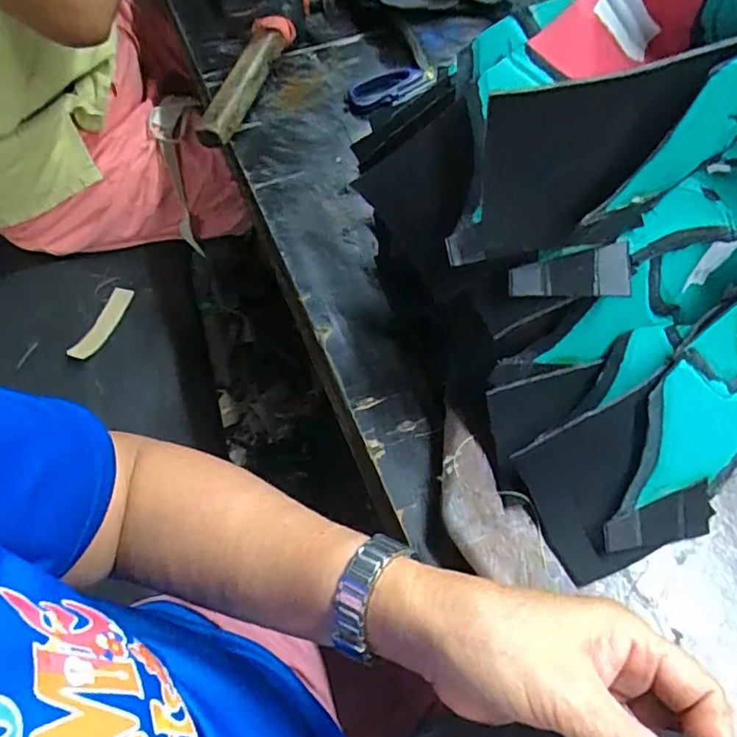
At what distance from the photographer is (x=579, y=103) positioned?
0.25 meters

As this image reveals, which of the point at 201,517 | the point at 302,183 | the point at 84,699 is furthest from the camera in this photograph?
the point at 302,183

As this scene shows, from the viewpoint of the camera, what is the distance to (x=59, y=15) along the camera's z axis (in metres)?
0.50

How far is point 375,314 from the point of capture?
0.43m

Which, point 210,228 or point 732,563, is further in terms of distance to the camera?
point 210,228

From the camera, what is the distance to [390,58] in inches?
22.50

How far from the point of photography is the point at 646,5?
30.4cm

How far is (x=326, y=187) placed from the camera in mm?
503

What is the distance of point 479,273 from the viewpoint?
32.1cm

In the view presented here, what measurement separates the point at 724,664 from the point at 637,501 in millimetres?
88

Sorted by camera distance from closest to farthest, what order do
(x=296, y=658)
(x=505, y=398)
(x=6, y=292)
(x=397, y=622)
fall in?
(x=397, y=622), (x=505, y=398), (x=296, y=658), (x=6, y=292)

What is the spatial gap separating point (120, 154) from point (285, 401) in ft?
1.98

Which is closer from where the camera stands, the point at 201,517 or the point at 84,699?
the point at 84,699

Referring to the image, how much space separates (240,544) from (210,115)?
0.42 metres

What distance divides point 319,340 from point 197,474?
139 millimetres

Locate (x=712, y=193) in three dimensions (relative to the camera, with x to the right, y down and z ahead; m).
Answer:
(0.208, -0.106, 0.347)

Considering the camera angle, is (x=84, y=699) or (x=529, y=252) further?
(x=529, y=252)

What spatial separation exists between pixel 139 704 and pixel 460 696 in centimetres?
12.7

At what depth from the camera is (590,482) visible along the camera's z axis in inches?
12.62

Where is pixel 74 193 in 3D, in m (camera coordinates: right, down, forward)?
(-0.376, -0.223, 0.732)

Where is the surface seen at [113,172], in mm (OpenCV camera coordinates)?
(-320, -246, 719)

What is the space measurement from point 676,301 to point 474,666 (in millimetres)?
278

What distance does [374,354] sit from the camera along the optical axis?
1.361 ft
